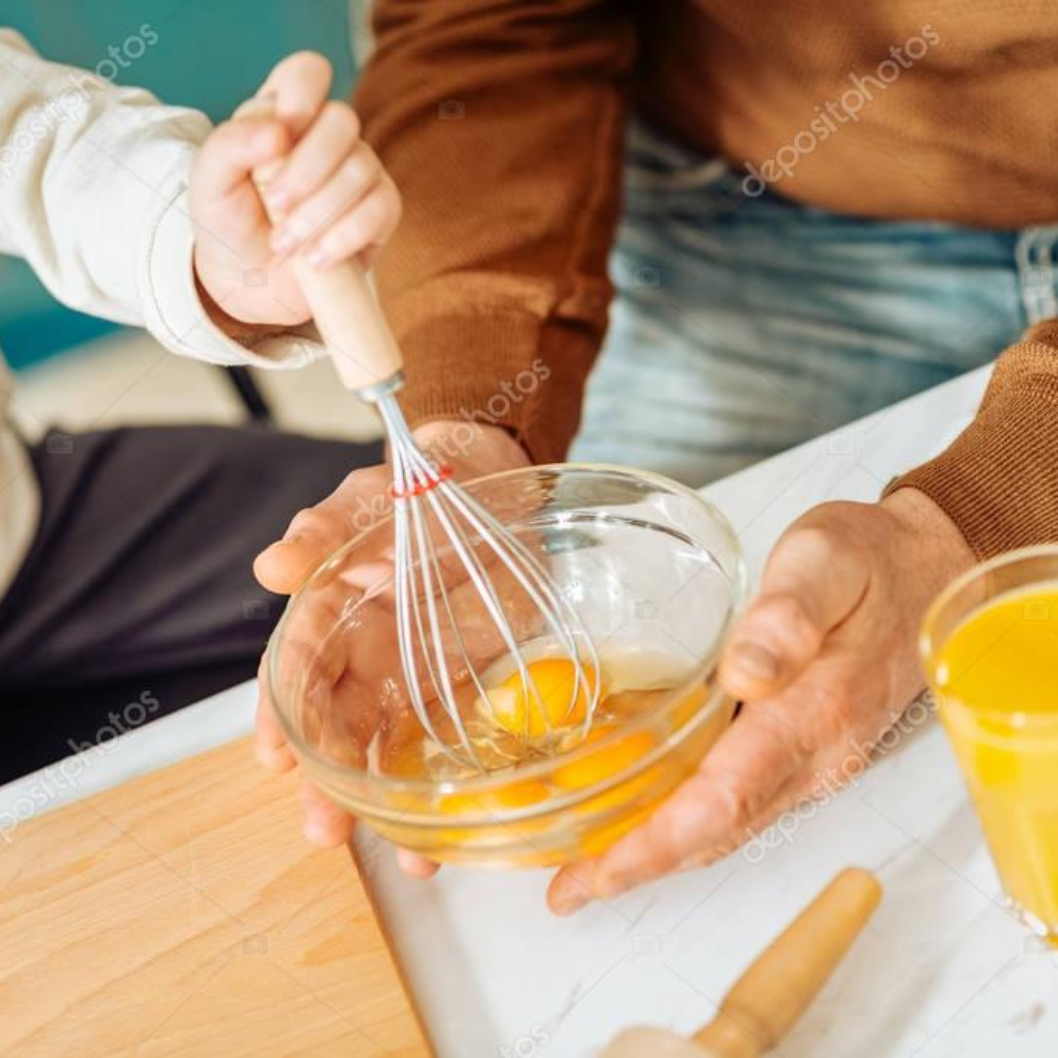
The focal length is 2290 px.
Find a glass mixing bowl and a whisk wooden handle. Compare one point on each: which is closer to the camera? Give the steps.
Glass mixing bowl: pixel (625, 612), depth ≈ 80.8 cm
Whisk wooden handle: pixel (344, 310), depth ≈ 69.8 cm
Compare the depths: 69.8 < 80.8
Answer: whisk wooden handle
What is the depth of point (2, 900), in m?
0.81
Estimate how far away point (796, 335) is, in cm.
115.4
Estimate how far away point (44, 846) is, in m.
0.82
